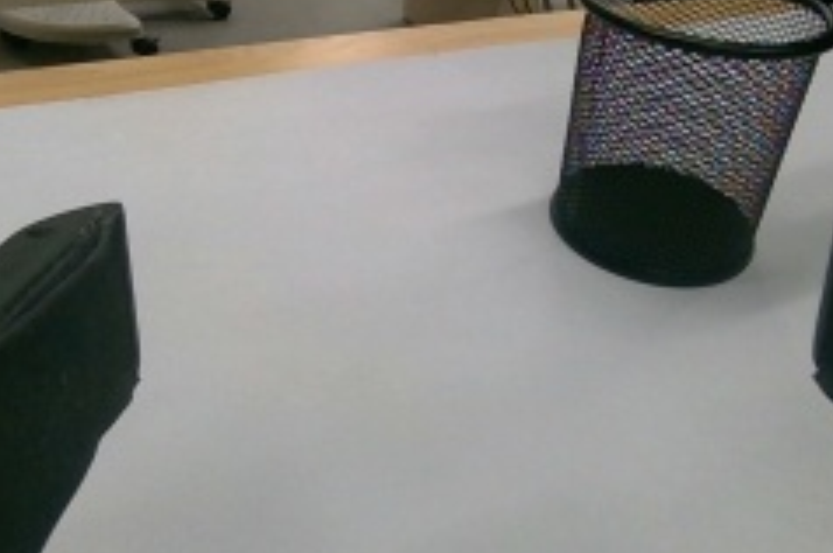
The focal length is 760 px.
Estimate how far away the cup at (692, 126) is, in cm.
26.3
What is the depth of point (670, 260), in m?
0.282
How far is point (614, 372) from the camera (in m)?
0.247
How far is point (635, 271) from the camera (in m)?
0.288
